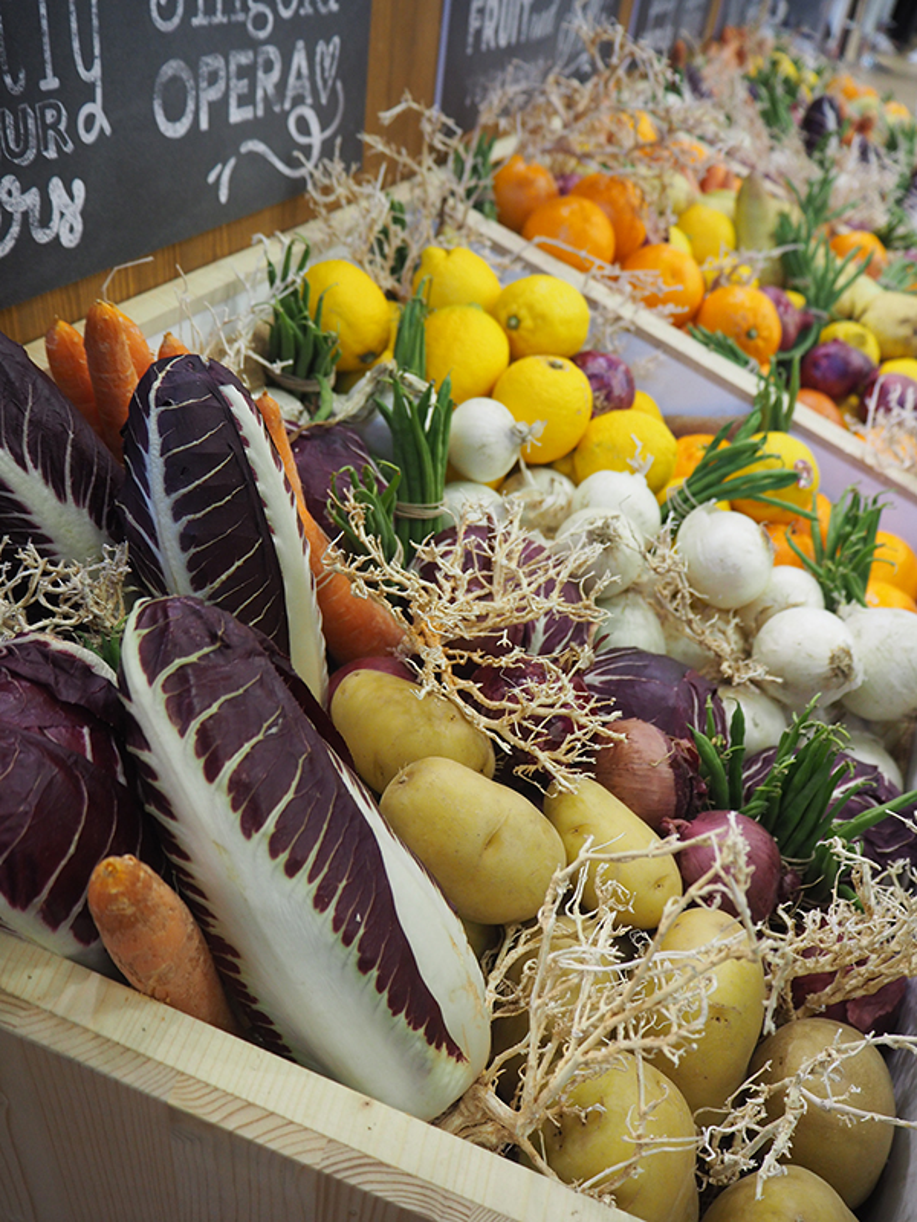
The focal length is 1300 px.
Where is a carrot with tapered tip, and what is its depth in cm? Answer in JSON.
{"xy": [156, 940], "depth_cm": 42.6}
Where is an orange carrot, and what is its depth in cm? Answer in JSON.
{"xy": [330, 585], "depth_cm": 60.1}
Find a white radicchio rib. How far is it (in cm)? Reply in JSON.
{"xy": [295, 868], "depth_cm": 43.4}
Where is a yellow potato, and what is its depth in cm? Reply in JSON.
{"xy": [723, 1010], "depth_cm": 53.6}
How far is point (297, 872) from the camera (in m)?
0.435
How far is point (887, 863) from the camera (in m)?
0.666
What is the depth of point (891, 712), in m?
0.750
